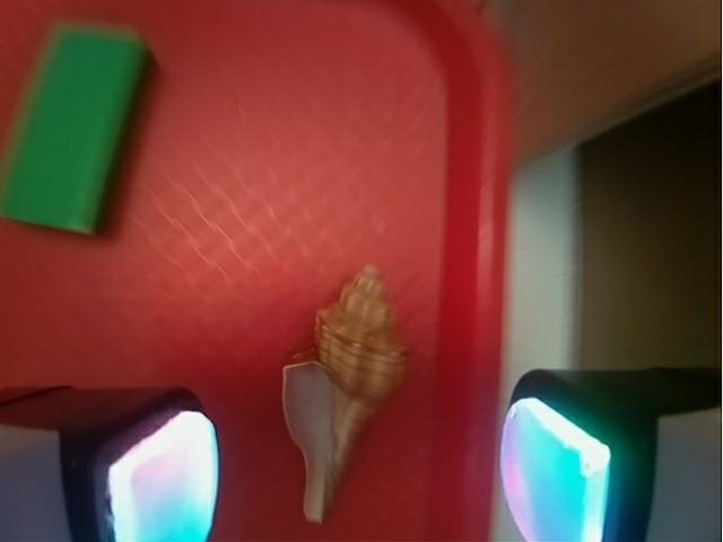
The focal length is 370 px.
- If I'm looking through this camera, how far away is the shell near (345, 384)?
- 117 mm
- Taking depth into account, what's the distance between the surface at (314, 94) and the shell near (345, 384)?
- 101 mm
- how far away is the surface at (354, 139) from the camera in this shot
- 135 mm
